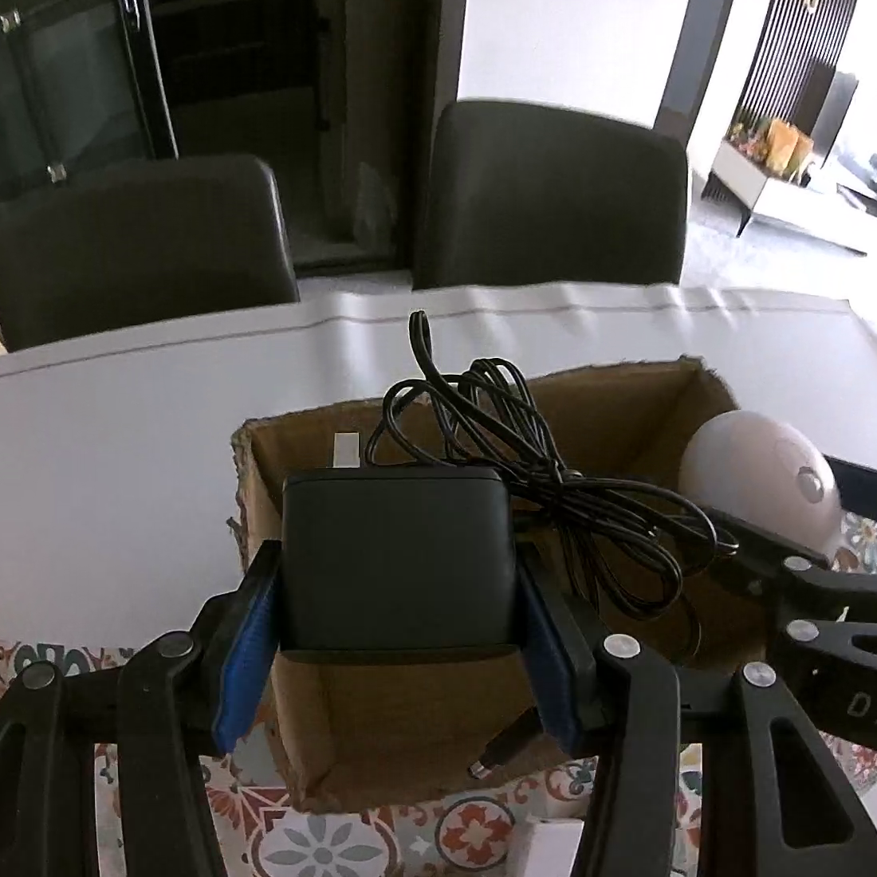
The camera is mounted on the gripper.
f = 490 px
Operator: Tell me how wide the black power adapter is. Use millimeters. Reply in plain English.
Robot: A grasp on the black power adapter requires a jaw opening of about 51 millimetres.
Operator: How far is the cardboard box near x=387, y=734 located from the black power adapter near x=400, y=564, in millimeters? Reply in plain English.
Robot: Between the cardboard box near x=387, y=734 and the black power adapter near x=400, y=564, the distance is 207 millimetres.
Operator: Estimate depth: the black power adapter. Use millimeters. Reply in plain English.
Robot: Judging by eye, the black power adapter is 101 millimetres from the camera.
